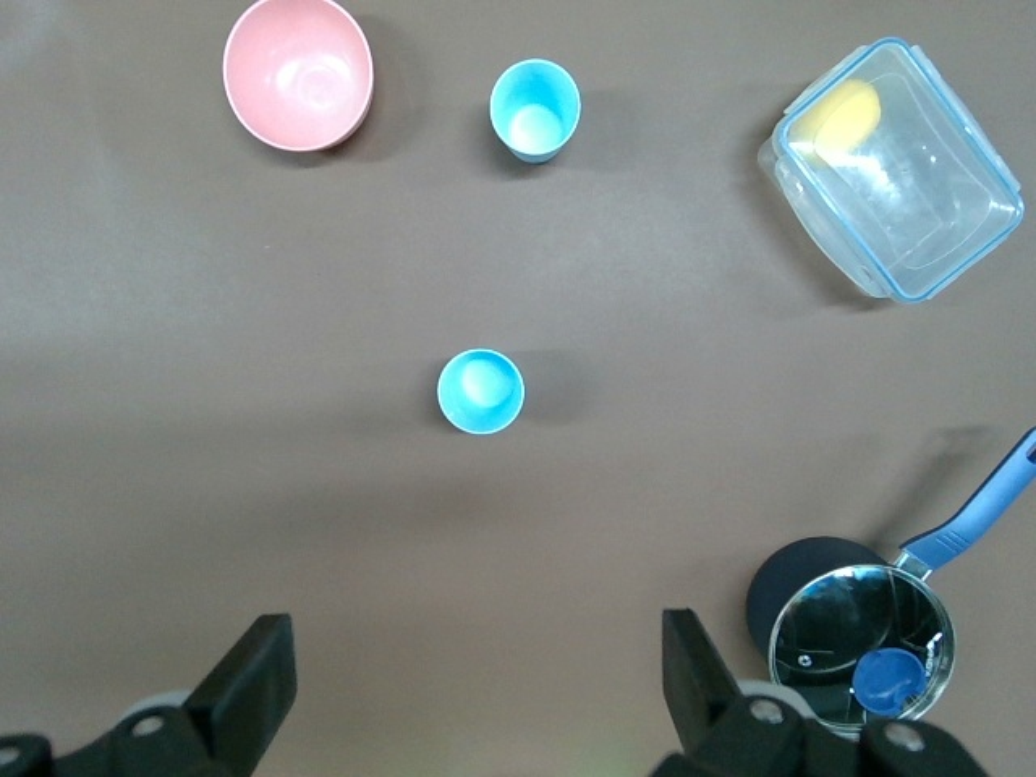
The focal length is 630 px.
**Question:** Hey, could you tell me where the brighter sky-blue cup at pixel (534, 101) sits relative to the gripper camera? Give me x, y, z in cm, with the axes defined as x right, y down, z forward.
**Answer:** [1.2, -27.0, 58.1]

